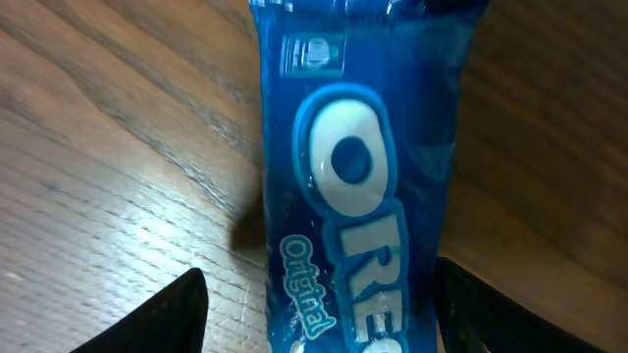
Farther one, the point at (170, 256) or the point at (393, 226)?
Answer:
The point at (170, 256)
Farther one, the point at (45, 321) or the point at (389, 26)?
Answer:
The point at (45, 321)
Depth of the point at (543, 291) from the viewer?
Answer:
~11.8 cm
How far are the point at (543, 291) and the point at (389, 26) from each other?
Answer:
~11.3 cm
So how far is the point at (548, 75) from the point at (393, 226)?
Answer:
~7.6 cm
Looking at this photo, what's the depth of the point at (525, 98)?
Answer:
~10.5 cm
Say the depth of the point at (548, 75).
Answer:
~10.5 cm
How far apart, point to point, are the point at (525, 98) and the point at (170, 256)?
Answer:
~13.2 cm
